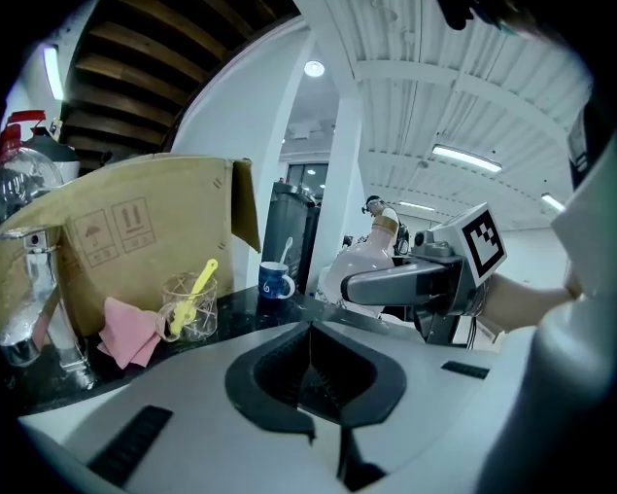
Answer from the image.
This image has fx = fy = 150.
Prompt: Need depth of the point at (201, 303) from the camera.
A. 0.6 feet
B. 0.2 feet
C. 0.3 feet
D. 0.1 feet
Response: A

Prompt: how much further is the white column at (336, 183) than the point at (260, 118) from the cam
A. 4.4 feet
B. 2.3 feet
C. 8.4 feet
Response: B

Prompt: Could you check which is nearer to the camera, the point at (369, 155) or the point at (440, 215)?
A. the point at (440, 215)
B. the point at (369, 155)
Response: B

